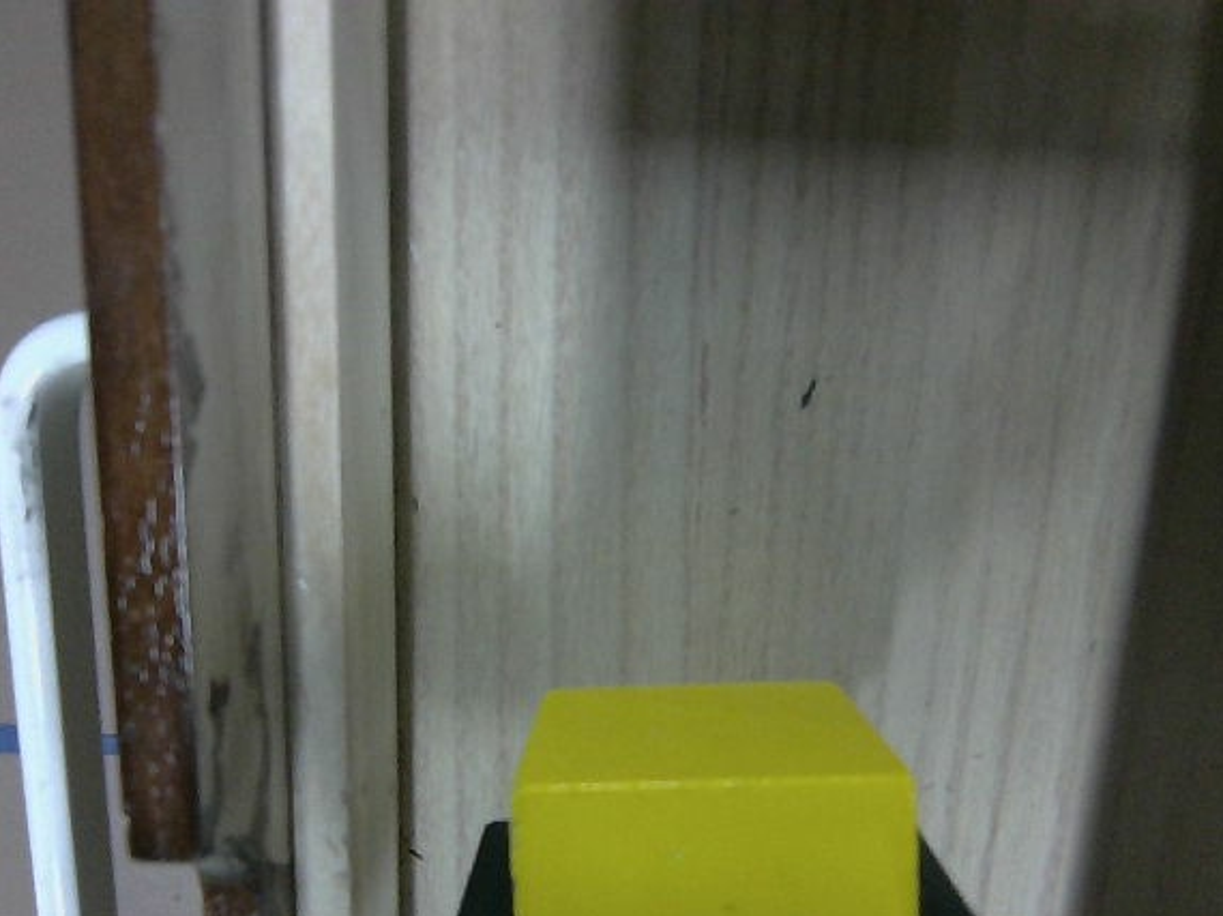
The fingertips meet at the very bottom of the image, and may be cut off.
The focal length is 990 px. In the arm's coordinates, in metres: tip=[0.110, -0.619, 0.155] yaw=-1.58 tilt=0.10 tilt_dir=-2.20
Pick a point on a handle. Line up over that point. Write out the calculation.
Handle: pixel (26, 646)
Where the gripper would land: (670, 778)
Gap right in the image ≈ -0.102 m
Gap up in the image ≈ 0.042 m
Image right, in the arm's axes = (cos(yaw), sin(yaw)) = (cos(-1.58), sin(-1.58)) = (-0.009, -1.000)
Image up, in the arm's axes = (-sin(yaw), cos(yaw)) = (1.000, -0.009)
Move = gap right * image right + gap up * image up = -0.102 * (-0.009, -1.000) + 0.042 * (1.000, -0.009) = (0.043, 0.102) m
New position = tip + move = (0.110, -0.619) + (0.043, 0.102) = (0.153, -0.517) m
Length of the move = sqrt(0.043^2 + 0.102^2) = 0.111 m
Lined up to begin with (within 0.02 m)? 0.111 >= 0.02, so no
